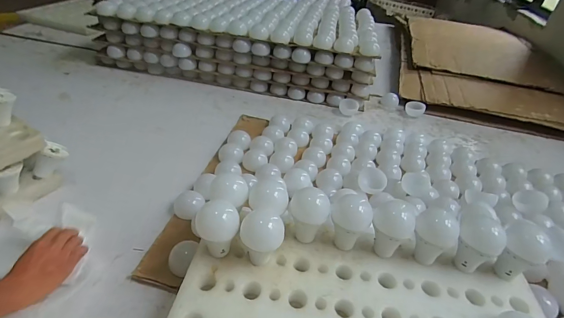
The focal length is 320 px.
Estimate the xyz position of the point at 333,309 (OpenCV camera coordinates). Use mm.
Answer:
(77, 224, 477)

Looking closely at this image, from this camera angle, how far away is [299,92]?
117.9cm

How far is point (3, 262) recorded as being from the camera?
509 millimetres

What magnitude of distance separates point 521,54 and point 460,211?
1.143m

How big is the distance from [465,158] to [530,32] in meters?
1.277

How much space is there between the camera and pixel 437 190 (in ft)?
2.627

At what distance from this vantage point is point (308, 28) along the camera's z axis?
1.156 m

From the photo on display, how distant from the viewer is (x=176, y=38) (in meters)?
1.146

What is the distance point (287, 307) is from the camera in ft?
1.553

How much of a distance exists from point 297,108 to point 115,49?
738 mm

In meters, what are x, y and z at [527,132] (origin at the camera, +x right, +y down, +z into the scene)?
(0.858, -0.092, 1.119)

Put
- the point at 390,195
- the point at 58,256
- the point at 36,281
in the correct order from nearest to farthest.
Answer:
the point at 36,281 → the point at 58,256 → the point at 390,195

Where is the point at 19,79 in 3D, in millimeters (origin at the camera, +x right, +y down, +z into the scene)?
(-878, -265, 1073)

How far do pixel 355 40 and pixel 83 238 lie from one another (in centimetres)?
98.0

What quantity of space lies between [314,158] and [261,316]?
0.479 metres

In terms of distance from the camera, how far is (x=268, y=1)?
144.3 cm

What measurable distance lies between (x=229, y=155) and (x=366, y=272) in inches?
17.79

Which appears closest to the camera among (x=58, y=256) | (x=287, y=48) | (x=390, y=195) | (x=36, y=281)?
(x=36, y=281)

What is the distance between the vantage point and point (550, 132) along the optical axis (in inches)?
43.08

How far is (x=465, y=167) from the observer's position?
886mm

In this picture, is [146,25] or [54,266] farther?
[146,25]

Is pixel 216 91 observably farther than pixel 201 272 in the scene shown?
Yes
